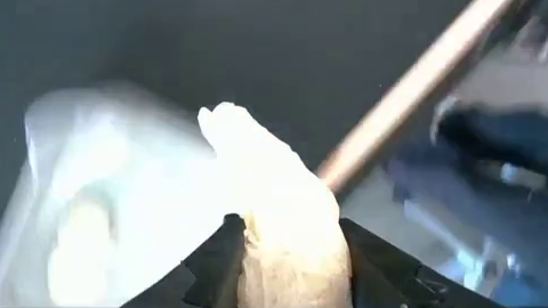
Tell me how far it is between the garlic bulb at 282,244 and point 199,275. Report lengths in meters.
The 3D distance between the garlic bulb at 282,244 and point 199,275 comes to 0.026 metres.
How far does the camera sit from the garlic bulb at 282,244? Report lengths in meters.
Relative to the camera, the garlic bulb at 282,244 sits at a depth of 0.089 metres.
How far off is point 48,288 from point 63,13? Report lengths in meters.
Point 63,13 and point 48,288 are 0.183 metres apart.
In terms of distance from the camera, does point 452,99 exceed point 63,13? True or false?
True
what depth is point 462,290 at
Report lengths in meters.
The camera sees point 462,290 at a depth of 0.065 metres.
Would you say point 125,13 is behind point 332,72, depth-wise, from the camera's view? True or false?
False
Estimate the camera's range to point 48,288. Report lengths in meters.
In camera coordinates, point 48,288 has a depth of 0.247 metres.
